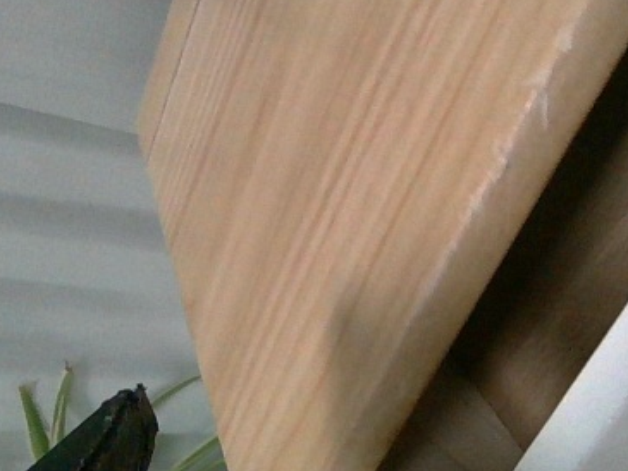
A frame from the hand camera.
The spot at pixel [248, 251] lies at roughly 0.186 m from the camera.
In camera coordinates, the spot at pixel [365, 372] has a depth of 0.126 m.
Of the spot at pixel [295, 102] and the spot at pixel [350, 95], the one farther from the camera is the spot at pixel [295, 102].
Between the spot at pixel [2, 306] and the spot at pixel [100, 461], the distance is 0.401 m.
The spot at pixel [2, 306] sits 0.445 m from the camera.
The range from the camera to the spot at pixel [344, 282] is 0.139 m.
The distance between the lens and the spot at pixel [100, 461] is 0.083 m.
The direct distance between the spot at pixel [344, 282] and the spot at pixel [365, 372] works out to 0.020 m.
